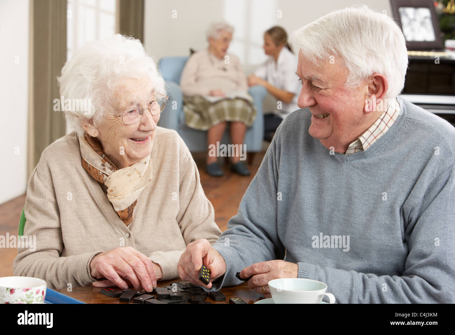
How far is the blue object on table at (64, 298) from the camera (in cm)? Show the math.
Edges: (45, 296), (84, 303)
True size ≈ 7.0 cm
Size in pixels = √((84 - 45)² + (303 - 296)²) = 40 px
Focal length ≈ 500 px
Distance from the camera = focal length · true size / size in pixels = 500 · 7.0 / 40 = 87.5 cm
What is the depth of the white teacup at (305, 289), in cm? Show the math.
Edges: (270, 294), (333, 294)
True size ≈ 10.7 cm
Size in pixels = 333 - 270 = 63 px
Distance from the camera = focal length · true size / size in pixels = 500 · 10.7 / 63 = 84.9 cm
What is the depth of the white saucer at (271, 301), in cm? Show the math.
Edges: (254, 302), (327, 302)
True size ≈ 13.6 cm
Size in pixels = 327 - 254 = 73 px
Distance from the camera = focal length · true size / size in pixels = 500 · 13.6 / 73 = 93.2 cm
